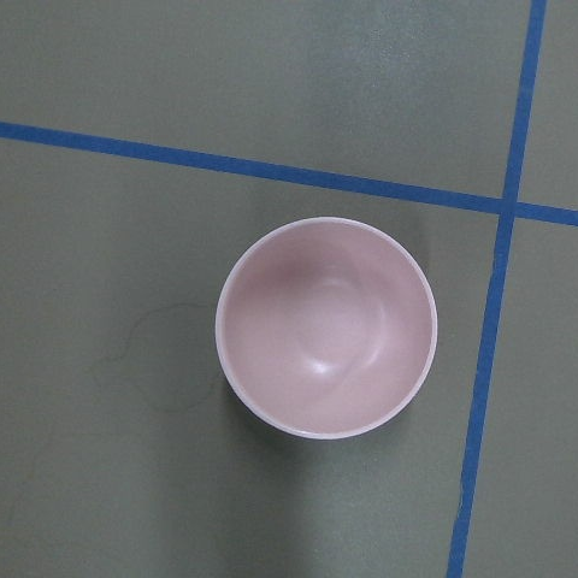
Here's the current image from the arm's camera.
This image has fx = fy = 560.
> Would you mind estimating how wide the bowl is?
122 millimeters
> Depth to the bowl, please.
362 millimeters
